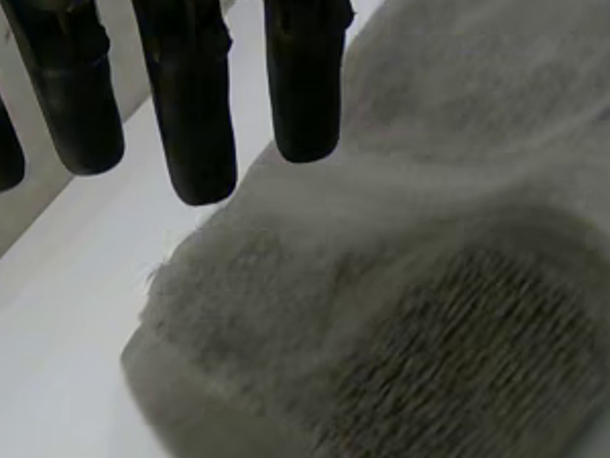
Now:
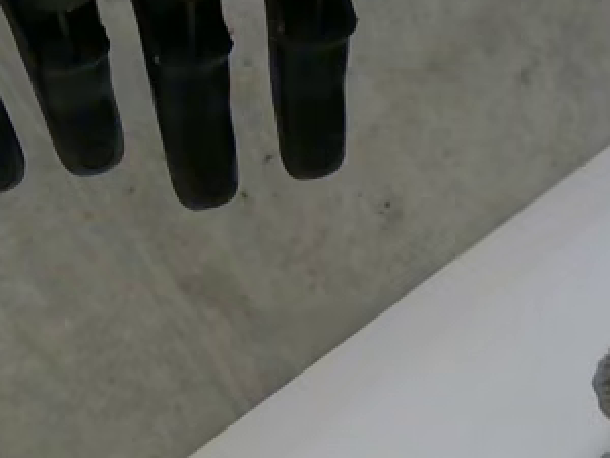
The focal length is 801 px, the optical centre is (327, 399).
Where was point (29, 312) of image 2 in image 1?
out of view
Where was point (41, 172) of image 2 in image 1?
out of view
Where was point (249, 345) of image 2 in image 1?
out of view
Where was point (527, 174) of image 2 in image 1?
out of view
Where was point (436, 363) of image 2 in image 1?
out of view
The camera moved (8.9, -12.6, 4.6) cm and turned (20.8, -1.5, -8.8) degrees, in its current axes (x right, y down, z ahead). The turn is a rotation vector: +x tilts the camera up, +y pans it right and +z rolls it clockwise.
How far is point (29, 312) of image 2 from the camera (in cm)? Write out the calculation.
In image 1: out of view, so can't triangulate
Depth by eye ≈ 60.8 cm
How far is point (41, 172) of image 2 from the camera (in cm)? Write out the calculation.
In image 1: out of view, so can't triangulate
Depth by eye ≈ 60.4 cm
